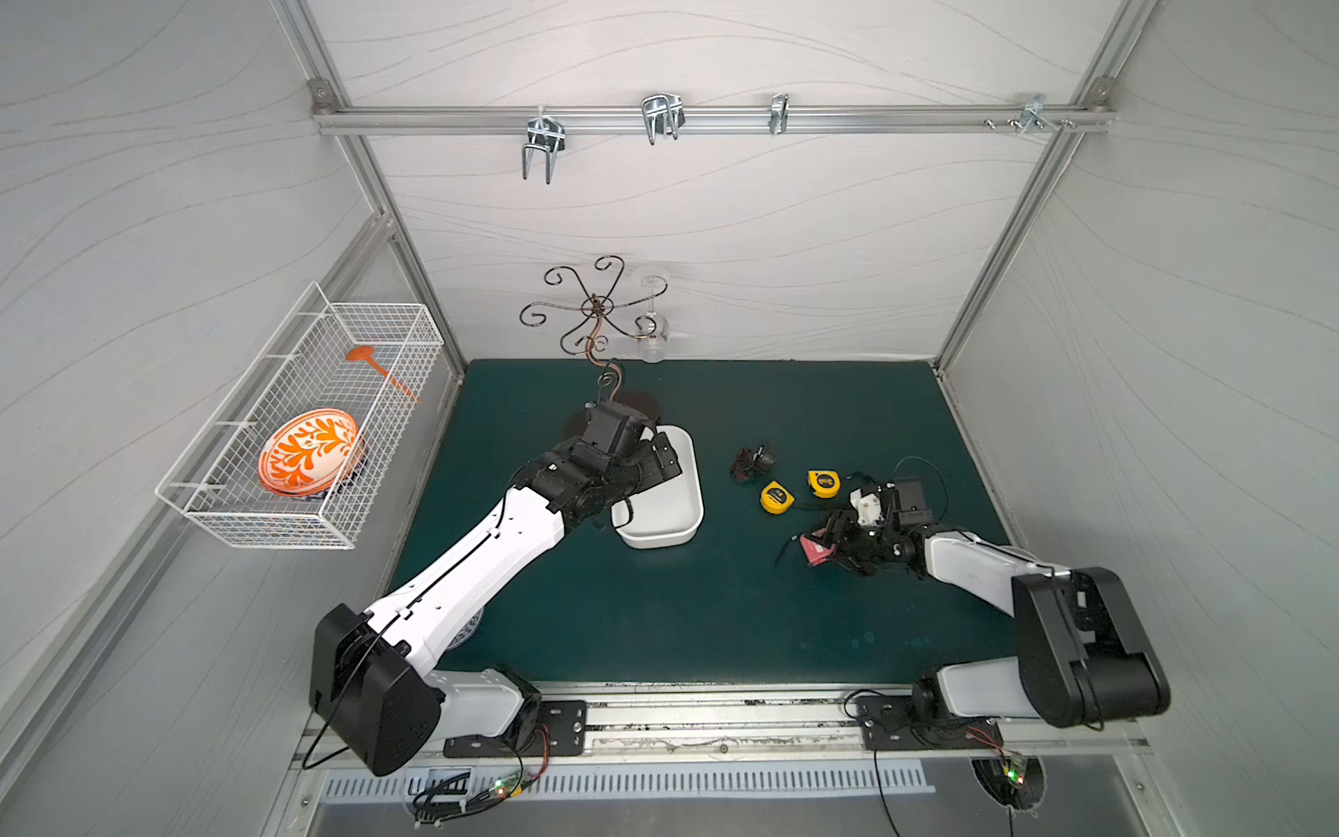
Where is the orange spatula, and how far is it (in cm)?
(363, 353), 80.0 cm
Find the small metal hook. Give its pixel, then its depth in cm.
(778, 116), 80.0 cm
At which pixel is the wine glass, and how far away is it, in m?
(654, 340), 0.981 m
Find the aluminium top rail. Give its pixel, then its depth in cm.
(522, 119), 79.5 cm
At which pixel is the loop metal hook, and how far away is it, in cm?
(667, 110), 77.3 cm
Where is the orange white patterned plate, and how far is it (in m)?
(301, 448), 0.645 m
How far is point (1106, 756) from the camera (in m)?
0.735
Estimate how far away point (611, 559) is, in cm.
90.6
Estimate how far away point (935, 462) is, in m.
0.746
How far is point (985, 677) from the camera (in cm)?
57.5
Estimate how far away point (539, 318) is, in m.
0.850
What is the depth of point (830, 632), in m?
0.839
